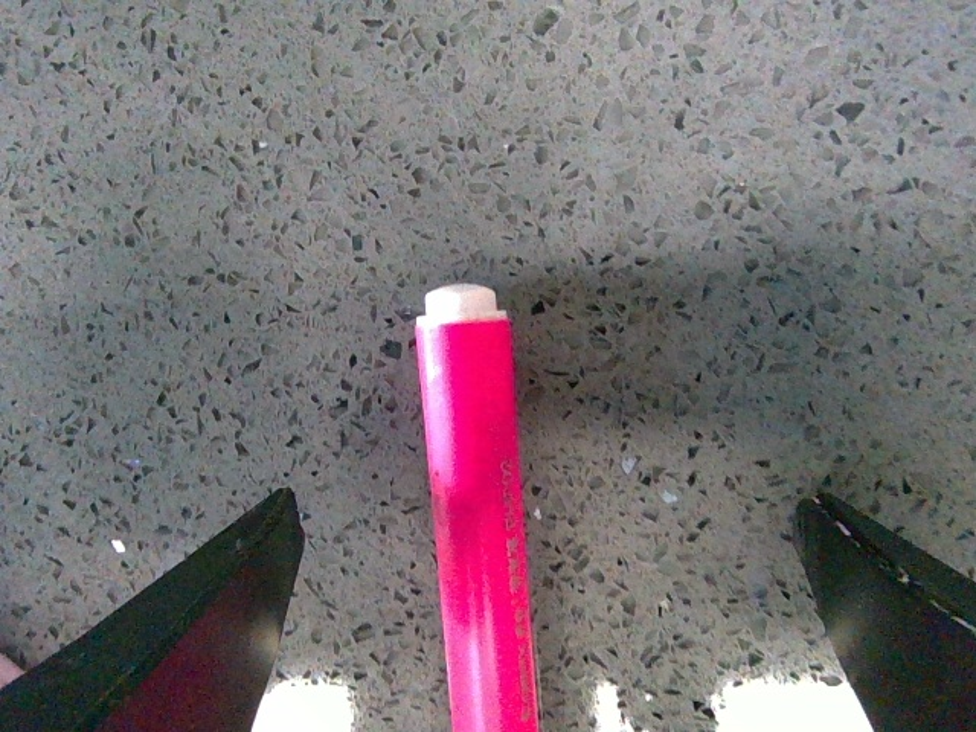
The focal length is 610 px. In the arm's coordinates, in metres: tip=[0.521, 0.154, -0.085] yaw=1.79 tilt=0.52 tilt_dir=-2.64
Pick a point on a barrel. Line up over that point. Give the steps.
Barrel: at (475, 532)
Going straight down, the gripper lands at: (536, 509)
Offset right in the picture ≈ -0.009 m
Offset up in the picture ≈ -0.002 m
Picture right, in the arm's axes = (cos(yaw), sin(yaw)) = (cos(1.79), sin(1.79)) = (-0.217, 0.976)
Picture up, in the arm's axes = (-sin(yaw), cos(yaw)) = (-0.976, -0.217)
Move = offset right * picture right + offset up * picture up = -0.009 * (-0.217, 0.976) + (-0.002) * (-0.976, -0.217) = (0.004, -0.008) m
New position = tip + move = (0.521, 0.154) + (0.004, -0.008) = (0.525, 0.146) m
Distance to move = sqrt(0.004^2 + (-0.008)^2) = 0.009 m
Already lined up (within 0.02 m)? 0.009 < 0.02, so yes
